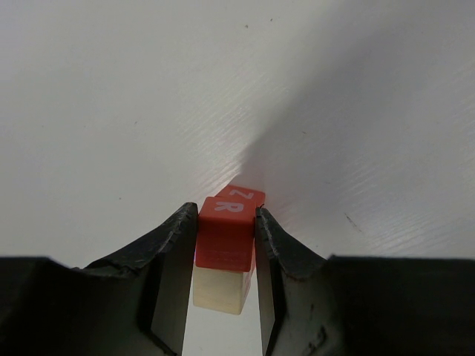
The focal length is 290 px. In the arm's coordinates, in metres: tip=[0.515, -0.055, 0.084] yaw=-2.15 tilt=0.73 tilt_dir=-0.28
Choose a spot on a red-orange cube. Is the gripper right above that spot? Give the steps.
Red-orange cube: pixel (225, 239)
Where the gripper would land: (225, 213)
Offset right in the image ≈ 0.002 m
Offset up in the image ≈ -0.011 m
Image right, in the arm's axes = (cos(yaw), sin(yaw)) = (cos(-2.15), sin(-2.15)) = (-0.547, -0.837)
Image up, in the arm's axes = (-sin(yaw), cos(yaw)) = (0.837, -0.547)
Move = offset right * image right + offset up * image up = 0.002 * (-0.547, -0.837) + (-0.011) * (0.837, -0.547) = (-0.010, 0.004) m
Target = tip + move = (0.515, -0.055) + (-0.010, 0.004) = (0.505, -0.051) m
Distance to move = sqrt((-0.010)^2 + 0.004^2) = 0.011 m
Lined up (within 0.02 m)? 0.011 < 0.02, so yes
